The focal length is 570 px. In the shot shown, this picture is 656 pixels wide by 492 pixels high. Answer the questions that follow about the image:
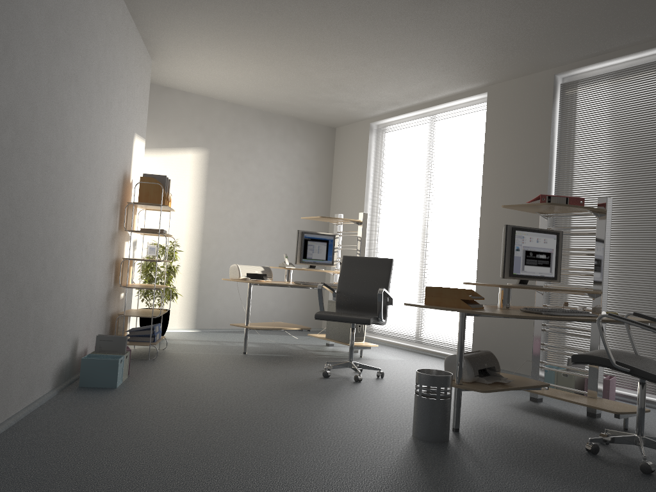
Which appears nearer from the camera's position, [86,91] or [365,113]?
[86,91]

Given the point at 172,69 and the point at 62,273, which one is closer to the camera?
the point at 62,273

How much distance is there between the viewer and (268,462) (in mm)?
2639

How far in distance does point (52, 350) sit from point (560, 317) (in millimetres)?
3090

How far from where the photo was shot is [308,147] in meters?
8.14

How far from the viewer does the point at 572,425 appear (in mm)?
3735

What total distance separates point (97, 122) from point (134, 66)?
132cm

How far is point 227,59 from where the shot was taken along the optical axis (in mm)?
5856

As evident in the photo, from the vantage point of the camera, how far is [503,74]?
5.74m

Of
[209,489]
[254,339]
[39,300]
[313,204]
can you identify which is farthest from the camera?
[313,204]

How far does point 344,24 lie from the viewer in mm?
4816

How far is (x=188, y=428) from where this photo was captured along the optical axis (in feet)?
10.1

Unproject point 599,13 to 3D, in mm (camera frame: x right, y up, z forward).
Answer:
(2061, 1764, 4316)

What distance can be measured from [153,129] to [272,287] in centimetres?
258

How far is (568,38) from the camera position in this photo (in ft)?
15.7

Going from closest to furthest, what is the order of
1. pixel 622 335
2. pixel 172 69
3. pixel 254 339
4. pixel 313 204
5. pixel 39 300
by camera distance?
pixel 39 300 < pixel 622 335 < pixel 172 69 < pixel 254 339 < pixel 313 204

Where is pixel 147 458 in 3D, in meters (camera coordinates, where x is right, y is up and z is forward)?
(-0.82, -0.97, 2.59)

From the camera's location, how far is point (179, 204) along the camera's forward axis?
7061 mm

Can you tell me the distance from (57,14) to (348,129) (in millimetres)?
5294

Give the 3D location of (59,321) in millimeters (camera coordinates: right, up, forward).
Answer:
(-1723, -488, 3651)

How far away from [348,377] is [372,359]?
110 centimetres

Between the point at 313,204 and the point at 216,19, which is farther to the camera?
the point at 313,204

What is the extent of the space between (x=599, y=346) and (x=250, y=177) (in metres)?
4.94
